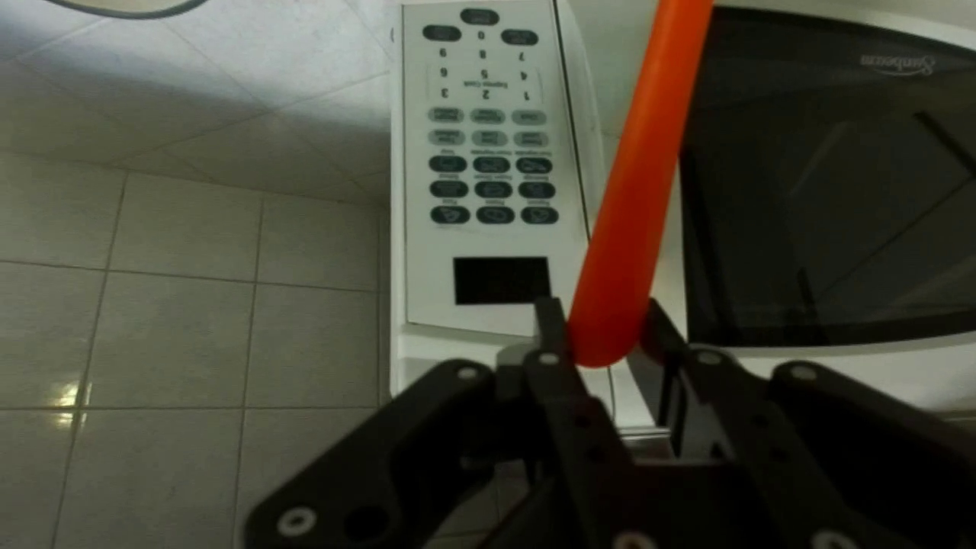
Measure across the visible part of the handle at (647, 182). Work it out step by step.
Actual size ≈ 1.7 cm
Edges: (610, 173), (671, 189)
Size in the image = √((671 − 610)² + (189 − 173)²) = 63 px
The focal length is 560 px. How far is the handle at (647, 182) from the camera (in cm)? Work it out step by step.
Distance = focal length × actual size / size in the image = 560 × 1.7 / 63 = 15.1 cm
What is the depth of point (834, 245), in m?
0.26
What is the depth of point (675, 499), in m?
0.09
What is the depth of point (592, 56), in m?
0.24
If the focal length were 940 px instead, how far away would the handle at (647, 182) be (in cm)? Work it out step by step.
Distance = focal length × actual size / size in the image = 940 × 1.7 / 63 = 25.4 cm
